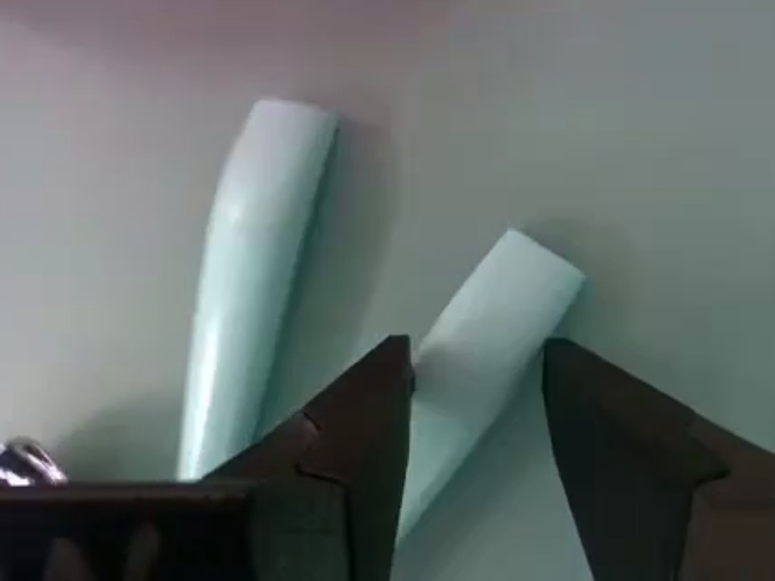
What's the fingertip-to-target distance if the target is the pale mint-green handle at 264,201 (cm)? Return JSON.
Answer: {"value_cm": 5.3}
